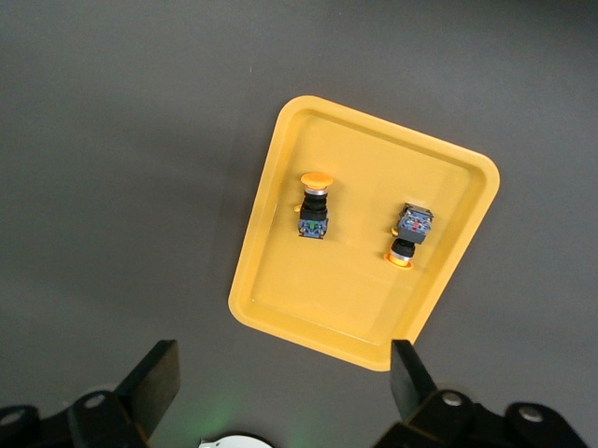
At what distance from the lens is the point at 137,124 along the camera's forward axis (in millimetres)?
477

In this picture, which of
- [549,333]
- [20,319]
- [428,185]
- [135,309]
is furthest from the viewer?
[20,319]

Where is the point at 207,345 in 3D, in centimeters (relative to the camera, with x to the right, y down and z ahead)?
(-15.4, 19.8, 59.1)

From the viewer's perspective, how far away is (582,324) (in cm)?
48.1

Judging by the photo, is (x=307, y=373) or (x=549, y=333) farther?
(x=307, y=373)

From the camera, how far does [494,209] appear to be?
1.461 feet

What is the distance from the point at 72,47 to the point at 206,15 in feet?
0.601

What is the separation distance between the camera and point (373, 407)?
585 mm

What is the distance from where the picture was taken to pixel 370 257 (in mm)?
491

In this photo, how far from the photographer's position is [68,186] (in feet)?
1.722

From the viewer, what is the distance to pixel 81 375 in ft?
2.167

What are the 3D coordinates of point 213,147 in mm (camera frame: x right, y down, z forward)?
(-115, -102, 472)

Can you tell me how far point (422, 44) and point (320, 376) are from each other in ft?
1.608

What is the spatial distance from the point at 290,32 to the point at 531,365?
55.4 cm

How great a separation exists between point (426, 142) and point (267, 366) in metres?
0.420

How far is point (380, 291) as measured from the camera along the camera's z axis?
1.666 feet

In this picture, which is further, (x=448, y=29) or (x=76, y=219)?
(x=76, y=219)

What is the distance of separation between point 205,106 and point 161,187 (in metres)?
0.131

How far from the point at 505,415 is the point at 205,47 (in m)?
0.458

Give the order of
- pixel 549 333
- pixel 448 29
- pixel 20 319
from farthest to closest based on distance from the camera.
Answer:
pixel 20 319, pixel 549 333, pixel 448 29

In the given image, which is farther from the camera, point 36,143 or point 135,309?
point 135,309

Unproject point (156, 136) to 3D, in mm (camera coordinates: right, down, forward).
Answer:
(-193, -118, 479)

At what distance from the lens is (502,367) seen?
0.523 meters
